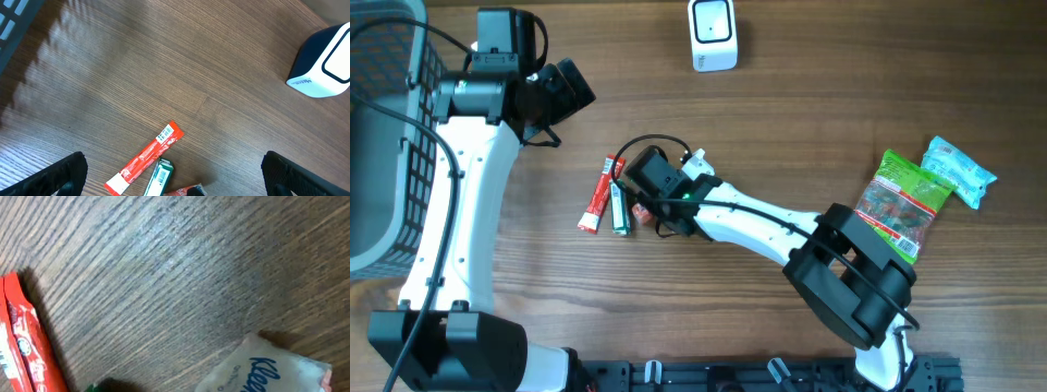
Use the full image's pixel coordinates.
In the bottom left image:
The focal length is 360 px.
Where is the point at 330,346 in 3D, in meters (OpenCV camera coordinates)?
(0.040, 0.014, 0.088)

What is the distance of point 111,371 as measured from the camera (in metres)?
0.146

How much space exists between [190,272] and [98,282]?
0.133 feet

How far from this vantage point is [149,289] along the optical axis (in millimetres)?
122

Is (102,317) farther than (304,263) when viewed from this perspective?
Yes

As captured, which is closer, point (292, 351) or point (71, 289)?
point (292, 351)

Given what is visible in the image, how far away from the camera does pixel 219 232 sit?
0.100 m

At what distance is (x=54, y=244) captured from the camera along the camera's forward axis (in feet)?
0.475

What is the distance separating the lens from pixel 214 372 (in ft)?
0.273

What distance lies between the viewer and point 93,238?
0.131m

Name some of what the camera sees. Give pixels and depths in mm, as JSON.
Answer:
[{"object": "red stick", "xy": [21, 353], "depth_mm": 164}]

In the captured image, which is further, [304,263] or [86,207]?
[86,207]

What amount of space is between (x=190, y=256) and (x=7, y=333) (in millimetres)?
97

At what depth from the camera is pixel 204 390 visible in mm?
77

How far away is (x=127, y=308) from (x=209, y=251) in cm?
4.1

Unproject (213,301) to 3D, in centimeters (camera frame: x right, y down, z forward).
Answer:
(1.2, 0.2, 10.7)

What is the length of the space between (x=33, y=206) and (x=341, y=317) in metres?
0.117

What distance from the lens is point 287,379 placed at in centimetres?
8.2
